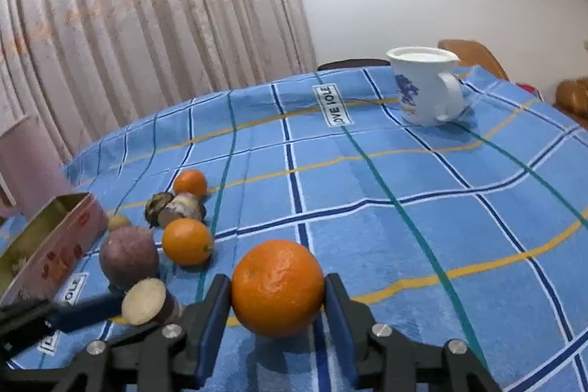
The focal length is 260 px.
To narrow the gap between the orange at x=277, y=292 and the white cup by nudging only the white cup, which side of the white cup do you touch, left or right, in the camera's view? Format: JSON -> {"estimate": "right"}
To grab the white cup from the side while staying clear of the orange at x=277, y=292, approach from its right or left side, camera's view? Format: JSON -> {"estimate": "right"}
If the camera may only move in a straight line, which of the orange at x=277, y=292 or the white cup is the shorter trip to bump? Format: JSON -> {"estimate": "the orange"}
